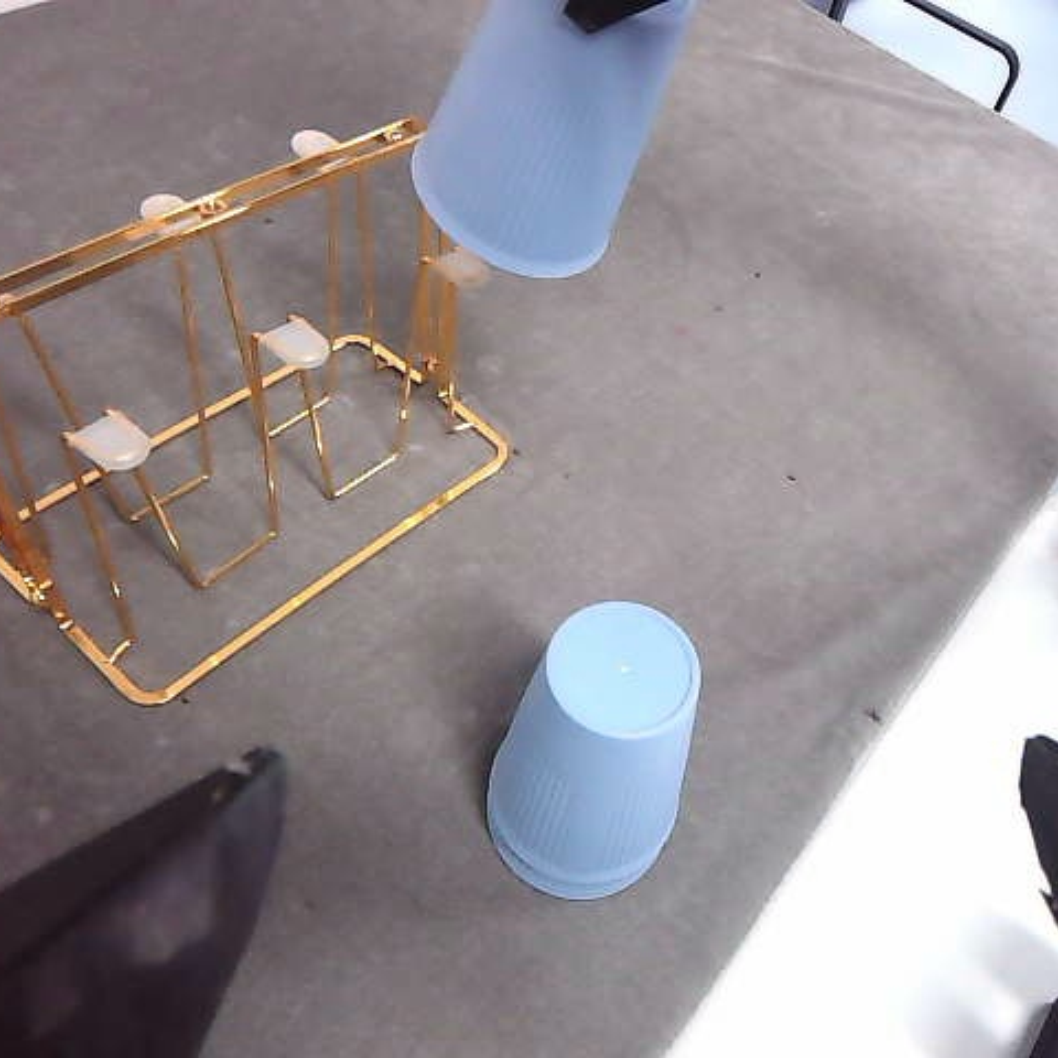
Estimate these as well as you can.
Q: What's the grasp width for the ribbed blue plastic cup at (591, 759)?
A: Probably around 2.8 inches.
